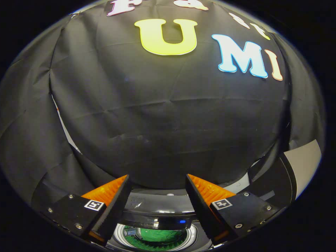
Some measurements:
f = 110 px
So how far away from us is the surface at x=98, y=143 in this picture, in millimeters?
Its depth is about 545 mm.
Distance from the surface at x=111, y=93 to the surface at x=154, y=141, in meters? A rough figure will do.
Looks like 0.38 m.
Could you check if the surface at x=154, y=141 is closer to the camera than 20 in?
no
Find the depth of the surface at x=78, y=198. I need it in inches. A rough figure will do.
About 2 in.
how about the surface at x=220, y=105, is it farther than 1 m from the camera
no
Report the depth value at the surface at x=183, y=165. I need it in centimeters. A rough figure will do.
76 cm, roughly.
